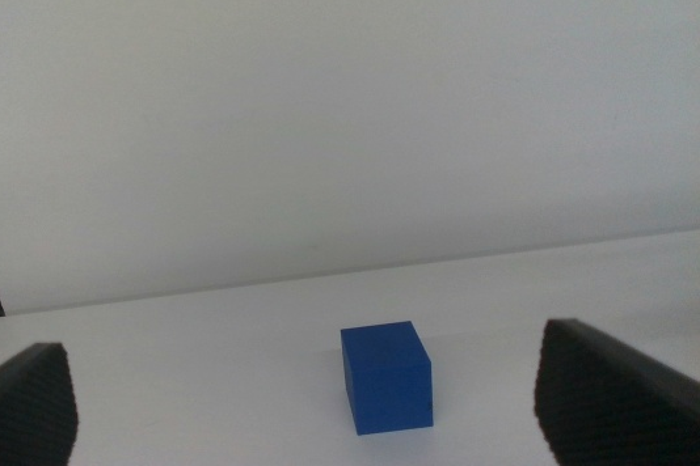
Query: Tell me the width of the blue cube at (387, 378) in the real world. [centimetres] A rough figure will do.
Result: 5 cm or so.
